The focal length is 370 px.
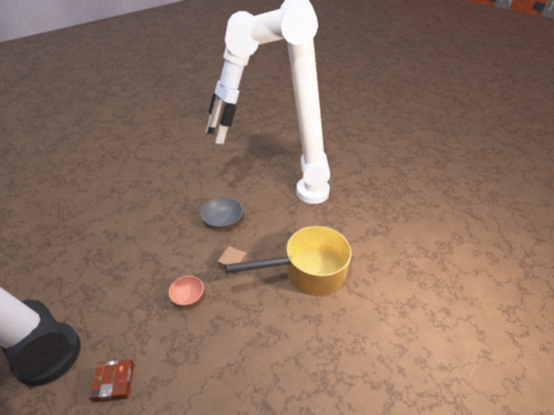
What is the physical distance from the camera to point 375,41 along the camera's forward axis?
92.78 inches

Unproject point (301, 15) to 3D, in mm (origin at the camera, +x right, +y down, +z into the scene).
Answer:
(56, -441, 838)

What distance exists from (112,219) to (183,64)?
4.063 ft

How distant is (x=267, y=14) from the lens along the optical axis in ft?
2.94

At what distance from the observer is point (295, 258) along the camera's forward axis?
41.80 inches

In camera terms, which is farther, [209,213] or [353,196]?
[353,196]

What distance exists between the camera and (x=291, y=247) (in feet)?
3.36

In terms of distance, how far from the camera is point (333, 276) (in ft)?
3.02

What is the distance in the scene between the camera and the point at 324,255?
1072mm

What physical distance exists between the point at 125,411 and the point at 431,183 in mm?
1154

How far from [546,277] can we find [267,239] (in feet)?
2.61

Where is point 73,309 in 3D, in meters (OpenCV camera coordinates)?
(-0.525, 0.262, 0.944)

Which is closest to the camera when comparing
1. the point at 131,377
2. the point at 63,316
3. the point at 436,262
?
the point at 131,377

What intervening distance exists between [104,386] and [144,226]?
502 mm

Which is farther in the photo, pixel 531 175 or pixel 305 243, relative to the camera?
pixel 531 175

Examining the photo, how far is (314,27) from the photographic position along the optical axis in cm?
85.7

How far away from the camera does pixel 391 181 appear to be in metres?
1.33
